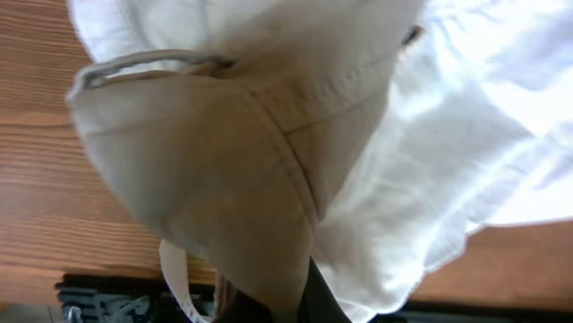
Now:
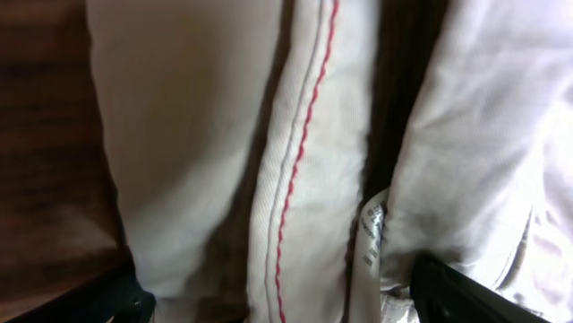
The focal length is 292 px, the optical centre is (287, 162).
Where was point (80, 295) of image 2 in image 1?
on the gripper
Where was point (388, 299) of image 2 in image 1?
out of view
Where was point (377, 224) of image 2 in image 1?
out of view
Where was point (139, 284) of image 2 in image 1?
on the gripper
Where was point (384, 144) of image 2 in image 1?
out of view
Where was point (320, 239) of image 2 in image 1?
out of view
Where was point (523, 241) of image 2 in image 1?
out of view
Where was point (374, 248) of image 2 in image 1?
out of view
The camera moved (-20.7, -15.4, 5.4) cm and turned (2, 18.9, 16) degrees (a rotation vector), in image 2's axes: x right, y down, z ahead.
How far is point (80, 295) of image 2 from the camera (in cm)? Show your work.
In image 1: it moves with the camera, so can't triangulate
Depth ≈ 6.3 cm
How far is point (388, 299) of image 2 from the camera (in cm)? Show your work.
In image 1: out of view, so can't triangulate
Depth ≈ 9.5 cm
